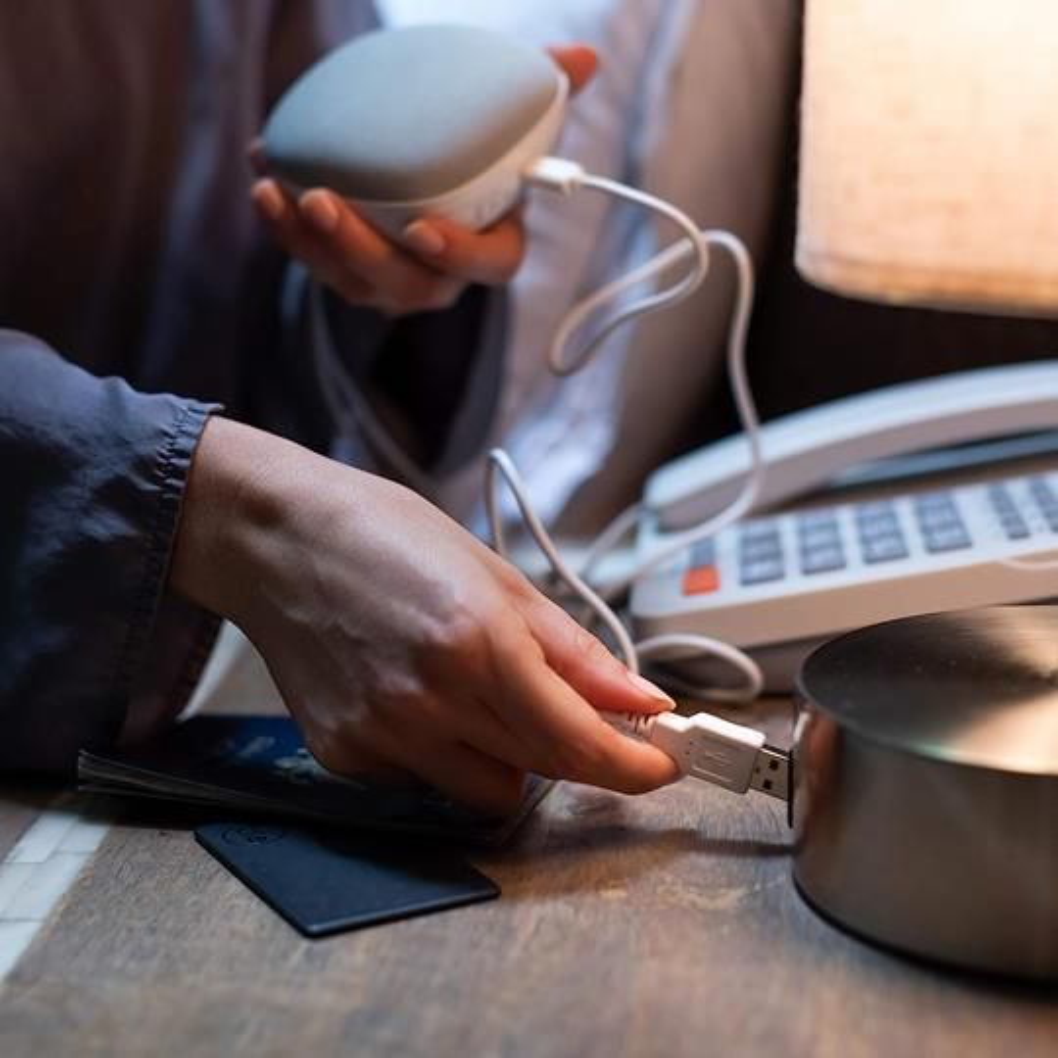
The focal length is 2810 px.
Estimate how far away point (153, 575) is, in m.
0.735
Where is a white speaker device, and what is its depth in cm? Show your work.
Position in the image: (420, 124)
Edges: (263, 144), (565, 104)
Size in the image = √((565 − 263)² + (144 − 104)²) = 305 px
Physical size ≈ 9.4 cm
Distance from the camera = focal length × physical size / size in the image = 2810 × 9.4 / 305 = 86.6 cm
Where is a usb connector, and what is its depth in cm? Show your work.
Position in the image: (714, 751)
Edges: (608, 718), (788, 778)
Size in the image = √((788 − 608)² + (778 − 718)²) = 190 px
Physical size ≈ 4.8 cm
Distance from the camera = focal length × physical size / size in the image = 2810 × 4.8 / 190 = 71.0 cm
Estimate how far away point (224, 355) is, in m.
1.036
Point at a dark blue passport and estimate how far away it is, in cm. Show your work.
Position in the image: (283, 782)
Edges: (83, 751), (522, 817)
Size in the image = √((522 − 83)² + (817 − 751)²) = 444 px
Physical size ≈ 11.5 cm
Distance from the camera = focal length × physical size / size in the image = 2810 × 11.5 / 444 = 72.8 cm
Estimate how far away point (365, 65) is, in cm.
88.7
